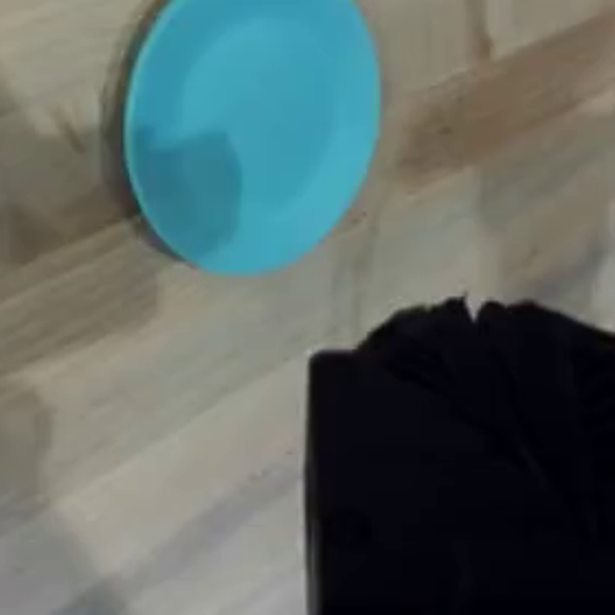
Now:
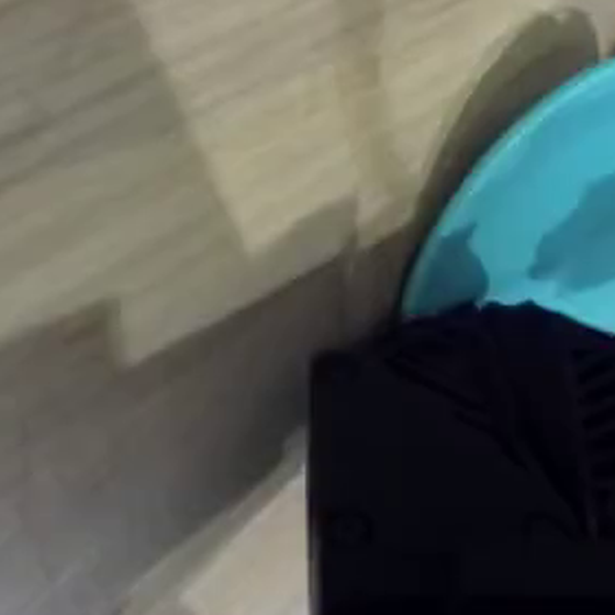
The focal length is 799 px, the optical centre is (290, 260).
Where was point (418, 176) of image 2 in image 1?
[116, 43]
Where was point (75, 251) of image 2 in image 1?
out of view
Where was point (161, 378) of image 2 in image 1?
out of view
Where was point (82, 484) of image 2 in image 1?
out of view
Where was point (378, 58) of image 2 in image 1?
out of view
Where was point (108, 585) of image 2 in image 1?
out of view
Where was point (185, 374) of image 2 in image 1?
out of view
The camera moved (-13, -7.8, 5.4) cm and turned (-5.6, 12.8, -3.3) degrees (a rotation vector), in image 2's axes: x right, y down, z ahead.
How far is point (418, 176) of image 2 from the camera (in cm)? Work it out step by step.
In image 1: (116, 43)
Lens distortion: small
Without the rotation = (116, 43) rotated by (5.6, -12.8, 3.3) degrees = (-77, -81)
Disparity in x = -77 - 418 = -495 px
Pixels from centre = -77 - 290 = -367 px
Depth = (focal length · move right - pixels from centre · move ahead) / disparity = (799 · (-13) - (-367) · 5.4) / (-495) = (-10387 - (-1981.8)) / (-495) = -8405.2 / (-495) = 17.0 cm
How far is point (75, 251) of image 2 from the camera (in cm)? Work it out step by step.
In image 1: out of view, so can't triangulate
Estimated depth ≈ 10.6 cm
